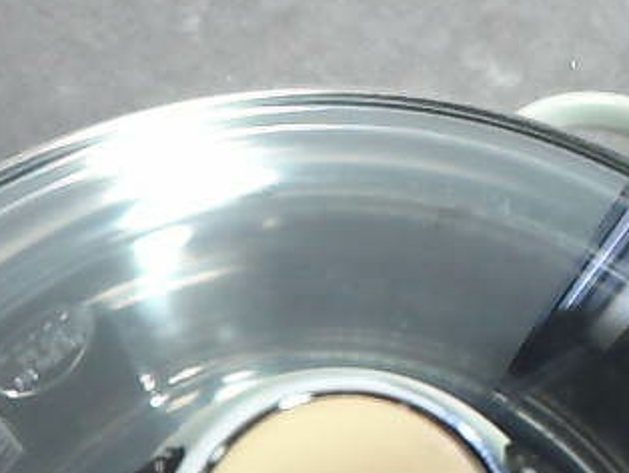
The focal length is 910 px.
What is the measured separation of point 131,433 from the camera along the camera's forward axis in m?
0.21

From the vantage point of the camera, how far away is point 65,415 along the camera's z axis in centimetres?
20.4

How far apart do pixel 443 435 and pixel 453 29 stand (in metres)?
0.35

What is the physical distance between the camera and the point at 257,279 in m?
0.22

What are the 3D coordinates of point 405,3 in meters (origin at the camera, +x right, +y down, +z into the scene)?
(0.043, -0.110, 0.435)

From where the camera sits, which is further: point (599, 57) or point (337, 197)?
point (599, 57)

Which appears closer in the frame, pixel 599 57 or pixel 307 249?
pixel 307 249

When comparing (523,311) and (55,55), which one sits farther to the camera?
(55,55)

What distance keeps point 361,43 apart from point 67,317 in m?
0.25

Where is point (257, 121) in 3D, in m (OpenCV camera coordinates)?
(-0.013, -0.027, 0.219)

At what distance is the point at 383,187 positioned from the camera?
0.715 ft

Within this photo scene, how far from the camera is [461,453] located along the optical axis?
0.10m

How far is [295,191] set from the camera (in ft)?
0.71

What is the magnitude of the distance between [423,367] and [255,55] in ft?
0.76

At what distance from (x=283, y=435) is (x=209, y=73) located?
0.33 metres

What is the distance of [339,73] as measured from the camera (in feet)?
1.35

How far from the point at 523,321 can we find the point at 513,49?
23.3 centimetres

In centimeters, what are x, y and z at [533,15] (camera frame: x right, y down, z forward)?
(10.3, -10.3, 43.1)

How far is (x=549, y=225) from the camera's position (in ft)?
0.69

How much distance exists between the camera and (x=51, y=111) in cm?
40.0

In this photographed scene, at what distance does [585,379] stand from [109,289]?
0.11 m
